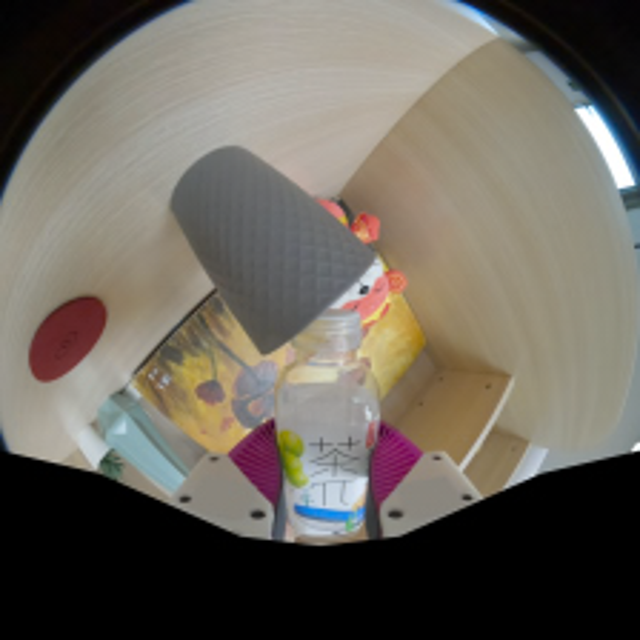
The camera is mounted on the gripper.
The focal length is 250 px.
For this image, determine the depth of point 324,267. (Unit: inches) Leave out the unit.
4.0

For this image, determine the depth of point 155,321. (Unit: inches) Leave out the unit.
10.2

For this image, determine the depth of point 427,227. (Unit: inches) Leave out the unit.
13.8

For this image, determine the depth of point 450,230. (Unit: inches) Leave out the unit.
12.5

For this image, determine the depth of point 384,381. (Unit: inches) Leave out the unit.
20.8

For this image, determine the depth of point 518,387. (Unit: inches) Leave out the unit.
15.4

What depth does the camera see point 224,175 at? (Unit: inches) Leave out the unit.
4.0

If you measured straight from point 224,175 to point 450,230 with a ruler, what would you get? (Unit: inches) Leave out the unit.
12.9

